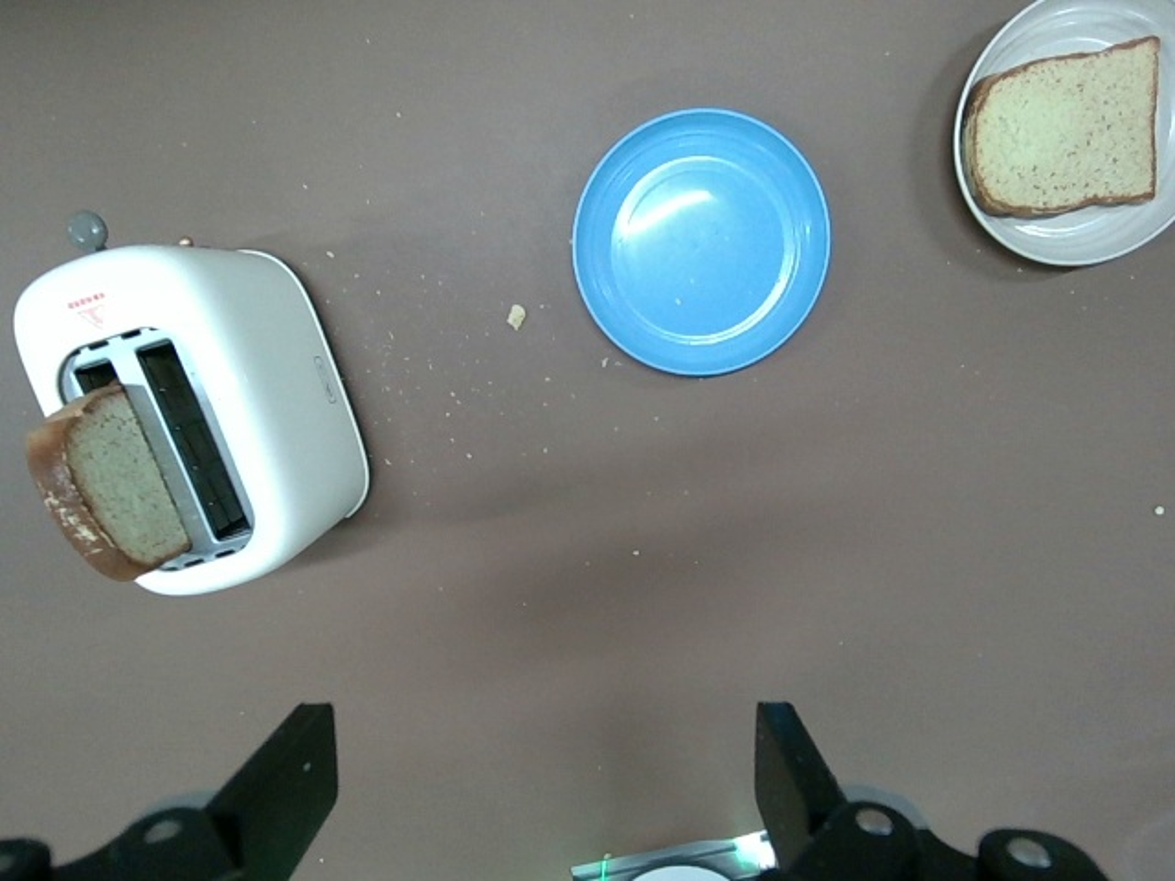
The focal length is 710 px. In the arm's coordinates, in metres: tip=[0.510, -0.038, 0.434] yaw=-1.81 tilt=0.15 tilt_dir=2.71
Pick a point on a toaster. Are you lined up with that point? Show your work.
Toaster: pixel (210, 334)
Going straight down, the gripper lands at: (596, 398)
Gap right in the image ≈ -0.230 m
Gap up in the image ≈ 0.071 m
Image right, in the arm's axes = (cos(yaw), sin(yaw)) = (cos(-1.81), sin(-1.81)) = (-0.237, -0.972)
Image up, in the arm's axes = (-sin(yaw), cos(yaw)) = (0.972, -0.237)
Move = gap right · image right + gap up · image up = -0.230 · (-0.237, -0.972) + 0.071 · (0.972, -0.237) = (0.124, 0.207) m
Target = tip + move = (0.510, -0.038) + (0.124, 0.207) = (0.634, 0.169) m
Length of the move = √(0.124² + 0.207²) = 0.241 m
Lined up (within 0.02 m)? 0.241 ≥ 0.02, so no
